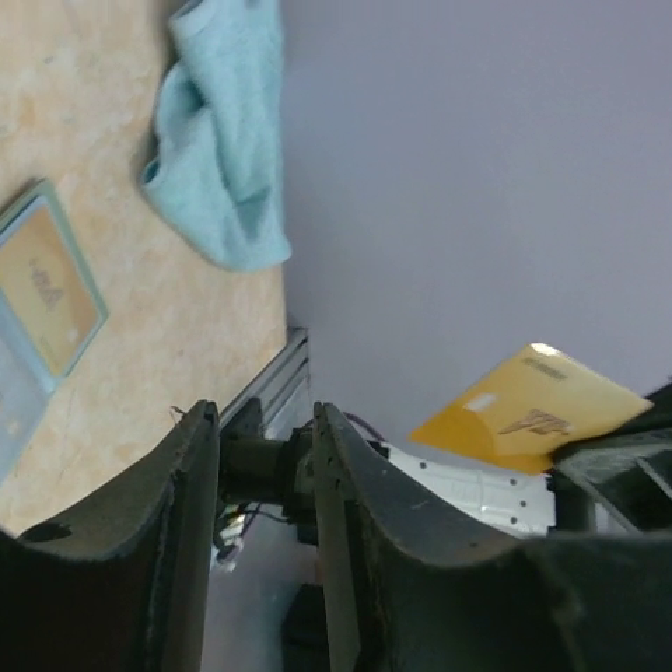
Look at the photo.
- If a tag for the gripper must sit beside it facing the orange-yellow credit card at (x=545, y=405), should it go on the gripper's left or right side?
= right
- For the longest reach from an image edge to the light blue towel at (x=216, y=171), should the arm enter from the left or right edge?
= right
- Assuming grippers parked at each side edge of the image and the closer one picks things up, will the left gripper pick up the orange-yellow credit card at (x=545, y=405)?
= no
